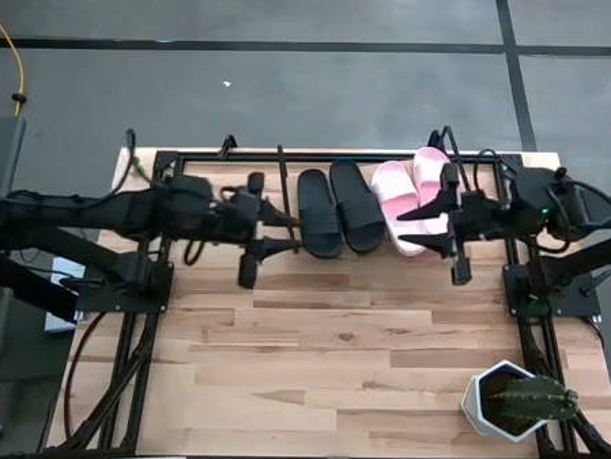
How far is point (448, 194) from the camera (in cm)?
64.7
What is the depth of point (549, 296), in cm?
91.0
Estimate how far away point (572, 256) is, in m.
0.864
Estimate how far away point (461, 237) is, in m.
0.633
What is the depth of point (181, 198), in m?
0.585
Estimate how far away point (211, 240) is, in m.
0.672
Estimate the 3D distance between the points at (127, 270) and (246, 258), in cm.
37.7
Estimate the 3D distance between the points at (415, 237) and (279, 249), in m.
0.217
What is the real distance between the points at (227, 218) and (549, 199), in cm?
44.0
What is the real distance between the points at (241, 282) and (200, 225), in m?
0.106
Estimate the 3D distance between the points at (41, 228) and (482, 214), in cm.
72.0
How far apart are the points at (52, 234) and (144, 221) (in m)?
0.254
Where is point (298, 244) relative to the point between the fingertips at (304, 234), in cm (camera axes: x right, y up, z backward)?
-0.8, -1.5, 1.7
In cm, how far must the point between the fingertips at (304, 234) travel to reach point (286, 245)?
4.1
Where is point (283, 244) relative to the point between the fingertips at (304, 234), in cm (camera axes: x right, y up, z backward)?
-3.1, -1.5, 2.8
